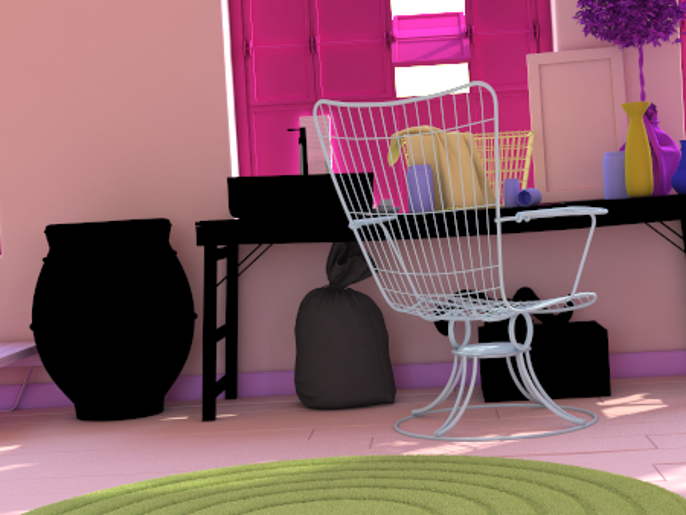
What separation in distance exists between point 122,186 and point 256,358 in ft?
3.28

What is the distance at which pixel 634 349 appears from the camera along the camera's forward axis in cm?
608

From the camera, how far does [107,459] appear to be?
4814 millimetres

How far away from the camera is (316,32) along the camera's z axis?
249 inches

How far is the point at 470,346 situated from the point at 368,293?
1.14 m

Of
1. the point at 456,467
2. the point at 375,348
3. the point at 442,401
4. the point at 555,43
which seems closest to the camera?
the point at 456,467

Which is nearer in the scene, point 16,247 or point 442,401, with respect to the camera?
point 442,401

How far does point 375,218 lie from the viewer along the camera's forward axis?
5.13 m

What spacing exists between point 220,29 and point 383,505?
3.15 m

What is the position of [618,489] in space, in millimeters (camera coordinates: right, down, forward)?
(735, 620, 3599)

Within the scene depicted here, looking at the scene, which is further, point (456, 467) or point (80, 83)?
point (80, 83)

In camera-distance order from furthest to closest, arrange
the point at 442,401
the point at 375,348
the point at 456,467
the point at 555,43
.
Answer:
the point at 555,43, the point at 375,348, the point at 442,401, the point at 456,467

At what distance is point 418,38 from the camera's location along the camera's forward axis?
6275mm

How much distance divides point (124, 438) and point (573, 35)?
2651 mm

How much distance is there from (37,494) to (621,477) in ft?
5.95

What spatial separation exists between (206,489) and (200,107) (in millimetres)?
2646

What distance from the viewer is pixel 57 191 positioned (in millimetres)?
6232

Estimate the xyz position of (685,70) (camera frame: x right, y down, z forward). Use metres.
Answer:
(1.58, -0.86, 6.21)

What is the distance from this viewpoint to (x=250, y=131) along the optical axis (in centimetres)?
637

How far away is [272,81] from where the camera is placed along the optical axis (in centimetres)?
636

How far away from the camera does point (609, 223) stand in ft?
17.7

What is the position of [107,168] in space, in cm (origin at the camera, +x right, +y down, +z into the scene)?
(-108, -41, 621)

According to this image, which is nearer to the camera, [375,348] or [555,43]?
[375,348]
